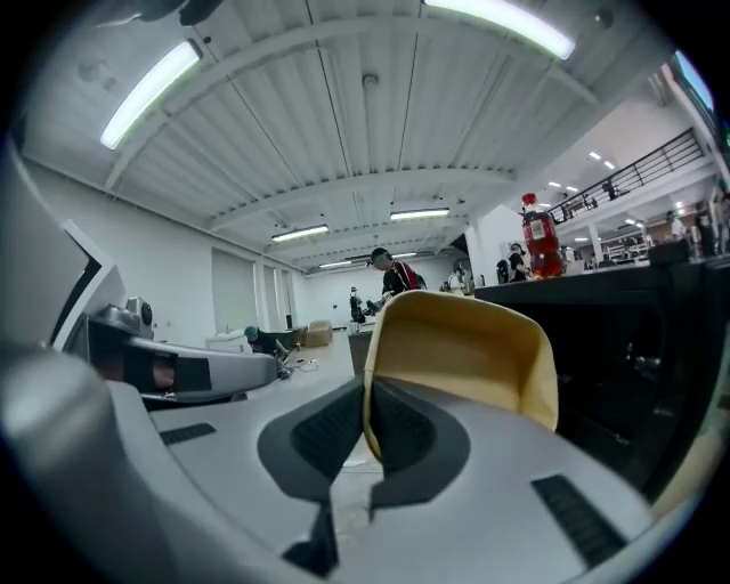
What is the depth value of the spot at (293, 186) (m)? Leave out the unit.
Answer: 2.19
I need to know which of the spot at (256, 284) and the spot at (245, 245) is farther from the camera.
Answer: spot at (256, 284)
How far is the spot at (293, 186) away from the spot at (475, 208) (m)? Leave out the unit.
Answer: 3.75
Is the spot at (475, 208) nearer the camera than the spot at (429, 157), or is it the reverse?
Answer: spot at (429, 157)
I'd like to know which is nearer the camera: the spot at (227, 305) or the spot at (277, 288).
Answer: spot at (227, 305)
